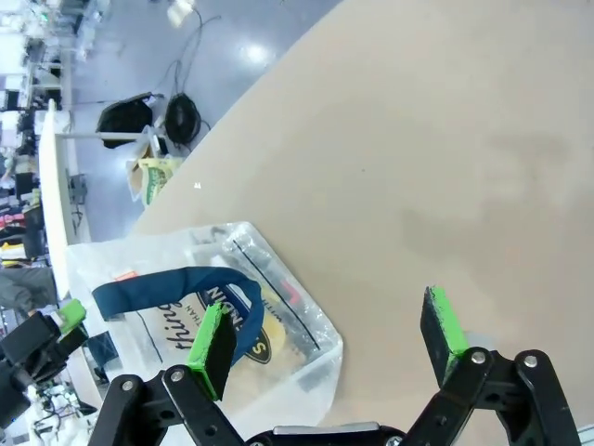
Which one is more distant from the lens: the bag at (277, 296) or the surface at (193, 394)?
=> the bag at (277, 296)
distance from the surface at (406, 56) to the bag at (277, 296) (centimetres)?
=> 34.9cm
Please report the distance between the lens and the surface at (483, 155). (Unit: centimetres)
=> 30.3cm
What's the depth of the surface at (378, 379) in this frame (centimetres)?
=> 40.4cm
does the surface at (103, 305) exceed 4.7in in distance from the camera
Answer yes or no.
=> yes
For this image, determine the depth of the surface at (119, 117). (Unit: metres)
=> 2.087m
